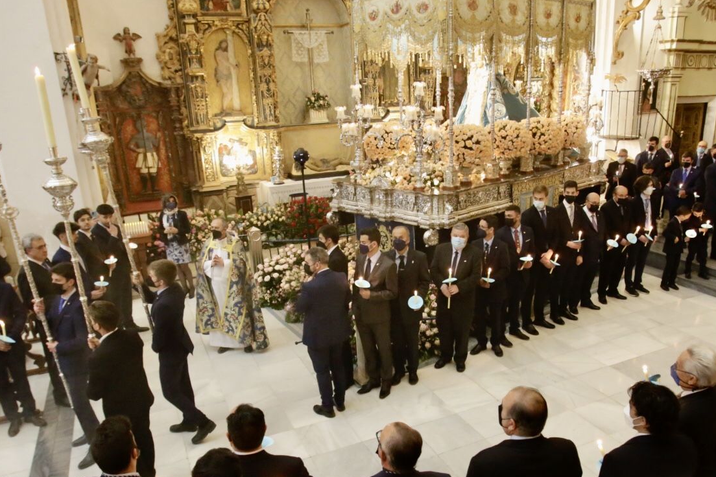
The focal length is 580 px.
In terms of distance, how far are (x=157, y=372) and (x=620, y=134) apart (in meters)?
11.6

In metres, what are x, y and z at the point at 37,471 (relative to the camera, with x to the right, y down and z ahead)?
(-2.75, 2.02, 5.01)

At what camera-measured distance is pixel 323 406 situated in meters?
5.56

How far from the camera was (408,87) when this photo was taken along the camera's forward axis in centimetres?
1432

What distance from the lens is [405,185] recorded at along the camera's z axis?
8348 mm

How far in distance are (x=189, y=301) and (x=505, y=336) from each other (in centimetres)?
493

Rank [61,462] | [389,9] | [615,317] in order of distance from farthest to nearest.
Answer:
[389,9] > [615,317] > [61,462]

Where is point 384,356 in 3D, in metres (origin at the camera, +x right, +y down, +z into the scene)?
(0.29, 1.21, 5.83)

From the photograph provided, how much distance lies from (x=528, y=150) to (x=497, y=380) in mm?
4458

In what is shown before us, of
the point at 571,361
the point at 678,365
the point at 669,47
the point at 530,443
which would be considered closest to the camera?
the point at 530,443

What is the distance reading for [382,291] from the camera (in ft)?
18.3

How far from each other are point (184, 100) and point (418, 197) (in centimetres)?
747

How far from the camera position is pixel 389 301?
5764 mm

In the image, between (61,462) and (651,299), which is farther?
(651,299)

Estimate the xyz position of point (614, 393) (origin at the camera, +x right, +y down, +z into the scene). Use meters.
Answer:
(2.58, 1.56, 5.58)

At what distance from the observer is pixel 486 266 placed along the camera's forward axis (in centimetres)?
632

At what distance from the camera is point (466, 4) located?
8.66 meters

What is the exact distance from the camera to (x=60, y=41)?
935 centimetres

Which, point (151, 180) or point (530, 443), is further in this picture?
point (151, 180)

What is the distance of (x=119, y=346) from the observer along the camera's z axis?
420 centimetres

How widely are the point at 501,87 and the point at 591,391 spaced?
5987mm

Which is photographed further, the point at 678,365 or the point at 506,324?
the point at 506,324

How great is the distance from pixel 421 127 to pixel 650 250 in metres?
5.11
